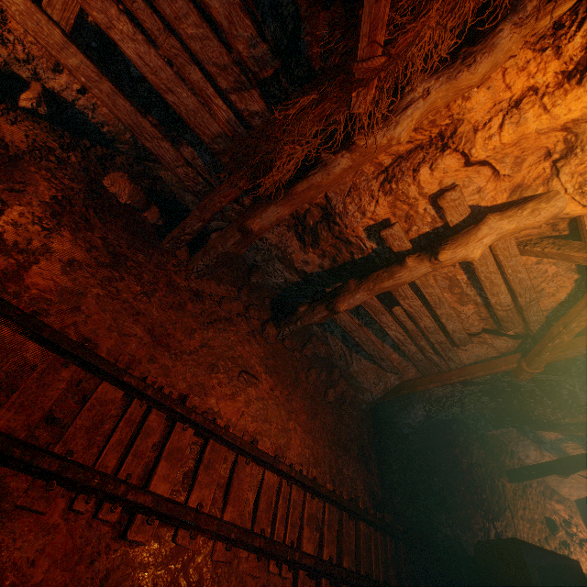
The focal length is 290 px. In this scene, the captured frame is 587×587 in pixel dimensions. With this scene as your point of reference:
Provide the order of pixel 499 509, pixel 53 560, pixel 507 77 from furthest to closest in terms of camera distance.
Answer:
pixel 499 509
pixel 507 77
pixel 53 560

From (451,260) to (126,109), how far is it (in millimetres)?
3702

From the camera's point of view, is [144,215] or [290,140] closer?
[290,140]

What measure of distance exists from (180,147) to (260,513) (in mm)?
4370

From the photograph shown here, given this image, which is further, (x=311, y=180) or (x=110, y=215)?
(x=110, y=215)

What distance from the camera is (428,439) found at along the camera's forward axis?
688 cm

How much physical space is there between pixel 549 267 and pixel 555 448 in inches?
284

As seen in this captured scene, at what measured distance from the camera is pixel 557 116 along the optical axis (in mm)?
2307

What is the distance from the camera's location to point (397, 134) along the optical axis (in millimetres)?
2496

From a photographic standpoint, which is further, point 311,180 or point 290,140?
point 311,180

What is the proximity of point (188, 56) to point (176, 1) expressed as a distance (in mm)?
337

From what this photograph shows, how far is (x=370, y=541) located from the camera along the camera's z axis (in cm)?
427

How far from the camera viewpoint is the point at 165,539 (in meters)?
2.38

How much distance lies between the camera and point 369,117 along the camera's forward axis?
2588 mm

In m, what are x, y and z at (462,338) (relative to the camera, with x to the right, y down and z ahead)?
(2.69, 0.72, 4.67)

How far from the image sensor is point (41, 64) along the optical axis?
9.55ft

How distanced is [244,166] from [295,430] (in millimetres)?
3316

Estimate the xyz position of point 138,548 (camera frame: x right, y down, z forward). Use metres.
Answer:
(-1.18, 1.94, 2.24)

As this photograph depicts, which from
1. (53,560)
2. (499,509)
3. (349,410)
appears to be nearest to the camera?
(53,560)

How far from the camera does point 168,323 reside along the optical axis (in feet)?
10.6

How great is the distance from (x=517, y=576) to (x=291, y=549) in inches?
148

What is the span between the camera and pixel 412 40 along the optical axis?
6.68 ft

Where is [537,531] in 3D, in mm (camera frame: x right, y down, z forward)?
(5888, 5734, 7070)
